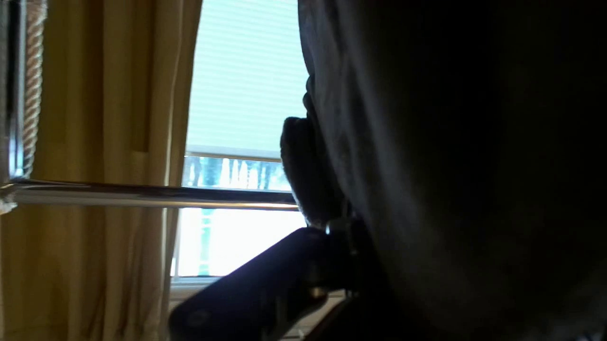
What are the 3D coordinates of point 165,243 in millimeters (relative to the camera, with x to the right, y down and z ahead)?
(-432, 220, 1069)

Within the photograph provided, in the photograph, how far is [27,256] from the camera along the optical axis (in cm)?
103.6

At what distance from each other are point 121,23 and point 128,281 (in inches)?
29.62

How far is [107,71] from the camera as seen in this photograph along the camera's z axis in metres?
0.97

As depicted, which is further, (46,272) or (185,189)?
(46,272)

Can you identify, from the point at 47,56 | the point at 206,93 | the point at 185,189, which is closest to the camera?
the point at 185,189

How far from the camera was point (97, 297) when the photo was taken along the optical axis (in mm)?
1051

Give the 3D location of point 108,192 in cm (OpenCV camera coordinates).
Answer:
(-20.1, 2.2, 35.4)

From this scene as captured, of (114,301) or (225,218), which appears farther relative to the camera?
(225,218)

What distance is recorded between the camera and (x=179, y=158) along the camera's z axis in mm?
1108

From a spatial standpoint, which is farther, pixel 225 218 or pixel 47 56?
pixel 225 218

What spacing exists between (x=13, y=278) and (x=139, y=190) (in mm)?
1001

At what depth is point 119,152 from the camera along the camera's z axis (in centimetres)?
101.6

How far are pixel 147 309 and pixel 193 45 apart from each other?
0.84 metres

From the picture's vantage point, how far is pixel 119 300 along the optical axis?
104.2 centimetres

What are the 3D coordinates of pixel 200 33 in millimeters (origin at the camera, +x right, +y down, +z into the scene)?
(-347, -459, 1151)

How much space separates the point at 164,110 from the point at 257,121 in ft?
1.07

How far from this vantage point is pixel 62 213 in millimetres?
1001

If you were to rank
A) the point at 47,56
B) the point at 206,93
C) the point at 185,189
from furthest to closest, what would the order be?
the point at 206,93 > the point at 47,56 > the point at 185,189

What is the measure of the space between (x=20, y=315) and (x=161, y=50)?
2.954 feet

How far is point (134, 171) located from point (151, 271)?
0.31m

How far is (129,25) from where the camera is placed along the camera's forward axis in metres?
0.97

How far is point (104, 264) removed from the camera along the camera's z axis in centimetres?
103.4
